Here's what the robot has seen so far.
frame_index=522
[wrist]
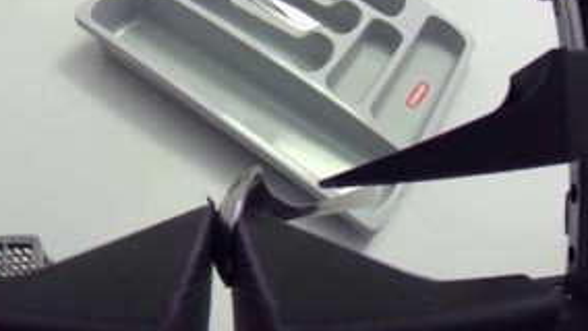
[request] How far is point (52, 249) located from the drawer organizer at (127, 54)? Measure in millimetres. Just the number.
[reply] 191
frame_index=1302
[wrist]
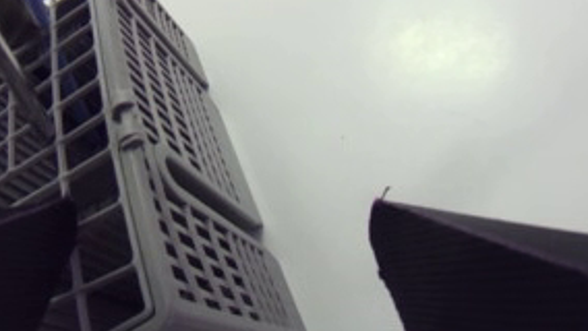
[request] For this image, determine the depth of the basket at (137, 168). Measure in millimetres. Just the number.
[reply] 117
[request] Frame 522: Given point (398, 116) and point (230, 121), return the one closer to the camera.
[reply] point (230, 121)
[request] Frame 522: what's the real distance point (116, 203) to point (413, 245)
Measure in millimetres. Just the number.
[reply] 269
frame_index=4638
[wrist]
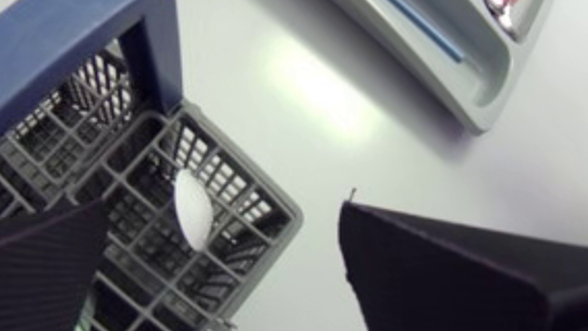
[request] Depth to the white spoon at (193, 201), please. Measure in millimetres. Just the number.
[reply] 142
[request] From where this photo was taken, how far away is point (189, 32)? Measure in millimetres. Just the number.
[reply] 309
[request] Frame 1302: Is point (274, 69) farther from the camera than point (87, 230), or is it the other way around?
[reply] point (274, 69)
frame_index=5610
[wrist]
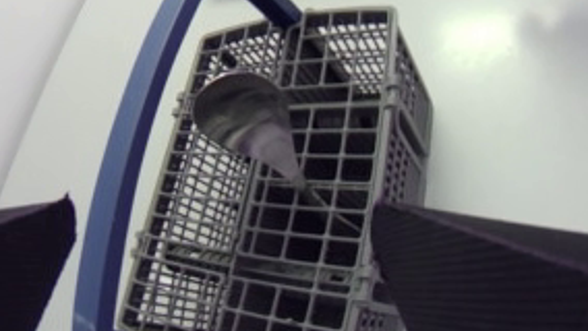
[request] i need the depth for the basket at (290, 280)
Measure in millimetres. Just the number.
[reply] 238
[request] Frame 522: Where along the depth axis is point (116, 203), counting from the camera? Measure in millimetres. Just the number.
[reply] 393
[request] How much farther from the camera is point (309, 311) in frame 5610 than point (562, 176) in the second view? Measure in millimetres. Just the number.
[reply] 38
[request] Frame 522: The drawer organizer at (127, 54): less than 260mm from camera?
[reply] no
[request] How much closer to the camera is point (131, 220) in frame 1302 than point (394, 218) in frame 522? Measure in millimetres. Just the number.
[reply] 323
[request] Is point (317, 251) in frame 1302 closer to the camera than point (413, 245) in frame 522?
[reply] yes
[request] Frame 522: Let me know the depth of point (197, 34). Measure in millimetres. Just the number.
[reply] 463
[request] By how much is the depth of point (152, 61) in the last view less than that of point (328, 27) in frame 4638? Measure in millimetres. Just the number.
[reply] 153
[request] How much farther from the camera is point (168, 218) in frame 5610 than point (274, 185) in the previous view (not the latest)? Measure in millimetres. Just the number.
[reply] 105
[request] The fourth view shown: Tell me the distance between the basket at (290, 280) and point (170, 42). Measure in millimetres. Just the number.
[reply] 132
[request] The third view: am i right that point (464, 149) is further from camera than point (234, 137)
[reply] yes
